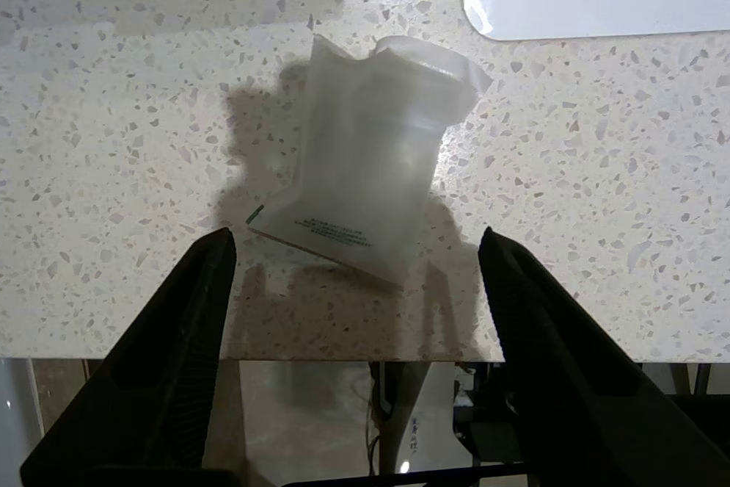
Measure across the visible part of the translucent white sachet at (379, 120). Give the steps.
Physical size ≈ 8.3 cm
Edges: (325, 259), (412, 37)
Size in pixels = √((412 − 325)² + (259 − 37)²) = 238 px
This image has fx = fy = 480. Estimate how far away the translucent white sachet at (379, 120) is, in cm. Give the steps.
Distance = focal length × physical size / size in pixels = 480 × 8.3 / 238 = 16.7 cm
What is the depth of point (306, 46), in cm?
18.1
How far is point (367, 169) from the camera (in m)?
0.168
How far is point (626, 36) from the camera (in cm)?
17.1
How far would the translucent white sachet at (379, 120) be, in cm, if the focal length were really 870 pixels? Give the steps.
Distance = focal length × physical size / size in pixels = 870 × 8.3 / 238 = 30.3 cm
